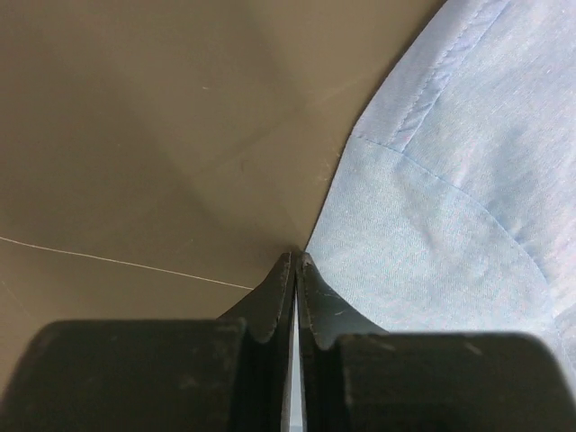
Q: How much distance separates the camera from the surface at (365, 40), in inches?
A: About 4.9 in
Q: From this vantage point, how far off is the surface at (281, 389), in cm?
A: About 6.2 cm
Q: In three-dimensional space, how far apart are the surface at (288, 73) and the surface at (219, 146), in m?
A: About 0.037 m
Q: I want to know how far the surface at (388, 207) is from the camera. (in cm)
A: About 13.9 cm
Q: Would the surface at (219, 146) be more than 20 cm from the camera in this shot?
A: No
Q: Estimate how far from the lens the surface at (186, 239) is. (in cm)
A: About 14.4 cm
